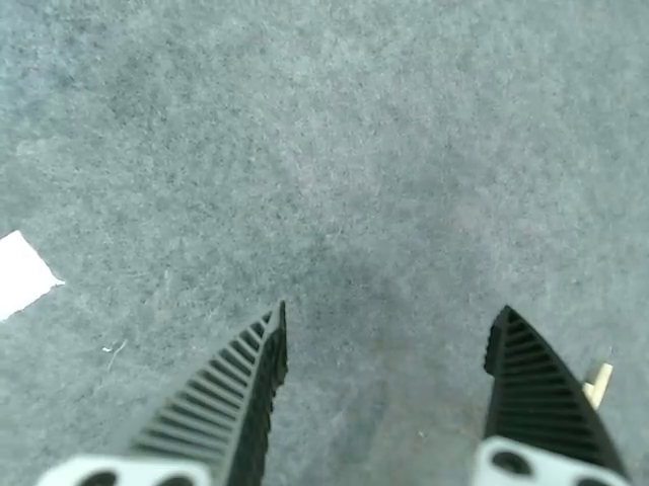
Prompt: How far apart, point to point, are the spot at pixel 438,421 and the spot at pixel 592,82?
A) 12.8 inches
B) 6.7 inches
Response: B

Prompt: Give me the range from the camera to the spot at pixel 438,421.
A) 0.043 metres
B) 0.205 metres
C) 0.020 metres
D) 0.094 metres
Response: B

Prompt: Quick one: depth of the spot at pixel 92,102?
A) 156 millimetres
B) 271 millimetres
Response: A

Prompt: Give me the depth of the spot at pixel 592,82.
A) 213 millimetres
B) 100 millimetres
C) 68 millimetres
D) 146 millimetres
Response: A

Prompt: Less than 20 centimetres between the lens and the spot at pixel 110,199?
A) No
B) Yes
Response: B

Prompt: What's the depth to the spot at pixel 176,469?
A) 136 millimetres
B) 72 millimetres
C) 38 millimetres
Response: B

